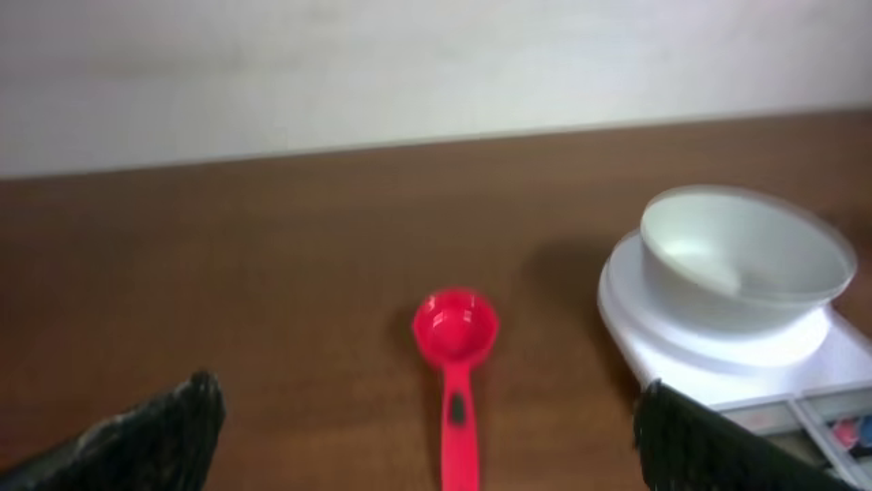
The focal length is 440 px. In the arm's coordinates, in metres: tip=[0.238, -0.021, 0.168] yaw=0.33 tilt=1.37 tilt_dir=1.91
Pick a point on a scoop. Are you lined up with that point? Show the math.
Scoop: at (455, 325)
Going straight down, the gripper lands: below the image
Gap right in the image ≈ 0.007 m
Gap up in the image ≈ 0.172 m
Image right, in the arm's axes = (cos(yaw), sin(yaw)) = (cos(0.33), sin(0.33)) = (0.946, 0.324)
Image up, in the arm's axes = (-sin(yaw), cos(yaw)) = (-0.324, 0.946)
Move = gap right × image right + gap up × image up = 0.007 × (0.946, 0.324) + 0.172 × (-0.324, 0.946) = (-0.049, 0.165) m
New position = tip + move = (0.238, -0.021) + (-0.049, 0.165) = (0.189, 0.144) m
Distance to move = √((-0.049)² + 0.165²) = 0.172 m
Lined up (within 0.02 m)? 0.172 ≥ 0.02, so no
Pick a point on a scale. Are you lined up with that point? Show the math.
Scale: at (782, 379)
Going straight down, the gripper lands: below the image
Gap right in the image ≈ 0.211 m
Gap up in the image ≈ 0.113 m
Image right, in the arm's axes = (cos(yaw), sin(yaw)) = (cos(0.33), sin(0.33)) = (0.946, 0.324)
Image up, in the arm's axes = (-sin(yaw), cos(yaw)) = (-0.324, 0.946)
Move = gap right × image right + gap up × image up = 0.211 × (0.946, 0.324) + 0.113 × (-0.324, 0.946) = (0.163, 0.175) m
New position = tip + move = (0.238, -0.021) + (0.163, 0.175) = (0.401, 0.154) m
Distance to move = √(0.163² + 0.175²) = 0.239 m
Lined up (within 0.02 m)? 0.239 ≥ 0.02, so no
